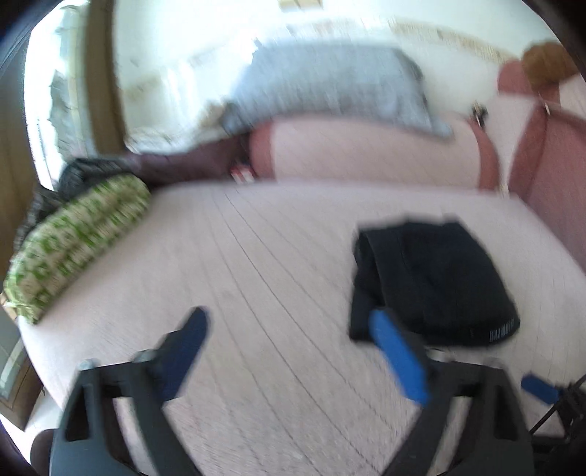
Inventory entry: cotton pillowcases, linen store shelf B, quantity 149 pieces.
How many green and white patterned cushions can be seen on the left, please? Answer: One
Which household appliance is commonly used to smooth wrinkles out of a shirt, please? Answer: A clothes iron
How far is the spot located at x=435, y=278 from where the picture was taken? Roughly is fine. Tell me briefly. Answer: Roughly 201 millimeters.
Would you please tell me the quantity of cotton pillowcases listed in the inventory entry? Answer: The entry lists 149 pieces.
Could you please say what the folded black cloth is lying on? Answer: The folded black cloth is lying on the light patterned sheet.
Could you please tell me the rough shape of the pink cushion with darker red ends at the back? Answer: Roughly rectangular, with rounded edges
